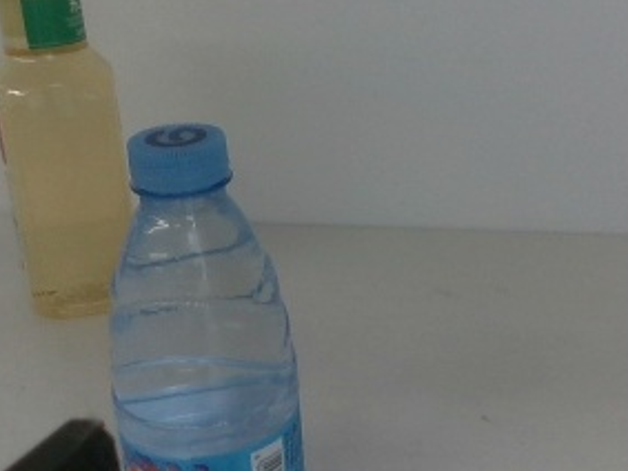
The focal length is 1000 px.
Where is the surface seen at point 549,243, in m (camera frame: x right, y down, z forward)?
(0.148, 0.005, 0.624)

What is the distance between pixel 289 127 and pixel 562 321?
0.22m

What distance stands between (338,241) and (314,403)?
18.4 centimetres

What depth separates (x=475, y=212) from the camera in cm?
64.9

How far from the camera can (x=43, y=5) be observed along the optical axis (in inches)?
19.70

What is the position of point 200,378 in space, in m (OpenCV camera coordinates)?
(-0.036, 0.046, 0.327)

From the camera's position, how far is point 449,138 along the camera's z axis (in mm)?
631

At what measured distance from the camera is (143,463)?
1.116ft

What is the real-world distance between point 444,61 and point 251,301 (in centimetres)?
32.4

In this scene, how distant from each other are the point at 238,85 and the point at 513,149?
180 mm

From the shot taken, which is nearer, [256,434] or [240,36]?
[256,434]

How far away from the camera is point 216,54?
640mm

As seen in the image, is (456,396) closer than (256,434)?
No

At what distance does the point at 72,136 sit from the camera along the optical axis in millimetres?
523

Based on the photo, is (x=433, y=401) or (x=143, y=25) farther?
(x=143, y=25)

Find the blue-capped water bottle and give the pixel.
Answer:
(205,363)

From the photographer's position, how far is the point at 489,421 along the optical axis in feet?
1.49

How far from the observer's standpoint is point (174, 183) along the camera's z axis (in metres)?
0.31
